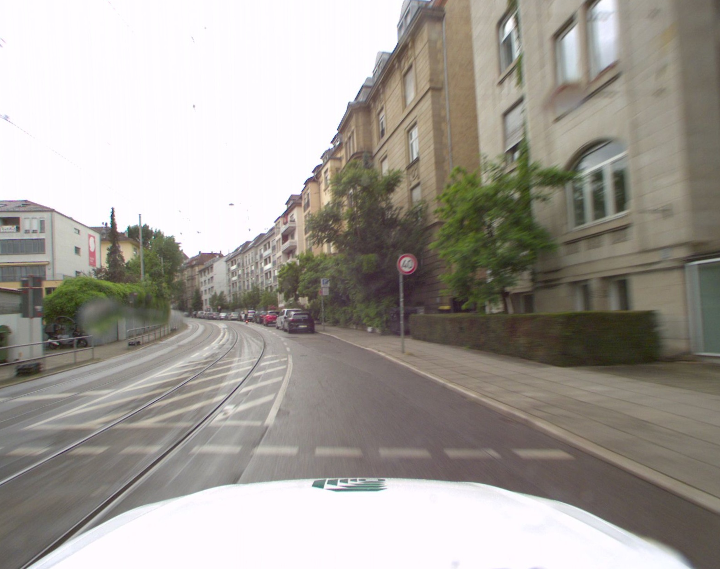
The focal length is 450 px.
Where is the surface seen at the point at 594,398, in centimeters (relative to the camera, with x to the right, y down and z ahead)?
(346, 169, 671)

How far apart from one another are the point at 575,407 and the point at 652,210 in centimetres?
631

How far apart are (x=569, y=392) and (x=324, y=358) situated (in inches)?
356

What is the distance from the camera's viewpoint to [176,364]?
599 inches

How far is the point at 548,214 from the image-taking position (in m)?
13.9

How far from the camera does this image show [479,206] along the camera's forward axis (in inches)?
536

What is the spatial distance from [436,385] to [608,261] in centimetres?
615

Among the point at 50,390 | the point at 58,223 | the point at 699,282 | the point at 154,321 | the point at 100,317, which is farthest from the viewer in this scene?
the point at 58,223

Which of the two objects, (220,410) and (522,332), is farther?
(522,332)

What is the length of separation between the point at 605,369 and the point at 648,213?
3.77 meters

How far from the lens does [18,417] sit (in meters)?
7.73

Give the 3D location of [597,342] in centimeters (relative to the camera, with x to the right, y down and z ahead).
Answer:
(483, 118, 928)

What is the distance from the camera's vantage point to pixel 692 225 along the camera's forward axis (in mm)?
9514

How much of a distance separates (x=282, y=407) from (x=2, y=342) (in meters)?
13.5

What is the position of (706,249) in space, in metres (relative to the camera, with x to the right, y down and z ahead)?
(7.06, -0.67, 9.48)

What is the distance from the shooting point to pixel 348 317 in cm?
3127

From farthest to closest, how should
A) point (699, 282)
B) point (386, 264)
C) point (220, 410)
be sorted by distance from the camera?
point (386, 264)
point (699, 282)
point (220, 410)

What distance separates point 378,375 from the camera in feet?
35.0

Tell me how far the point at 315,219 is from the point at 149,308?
18.9m

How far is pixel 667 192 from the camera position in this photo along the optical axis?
9958mm

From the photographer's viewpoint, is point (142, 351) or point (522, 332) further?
point (142, 351)

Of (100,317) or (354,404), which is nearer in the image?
(354,404)

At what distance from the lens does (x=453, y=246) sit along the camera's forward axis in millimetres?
16187
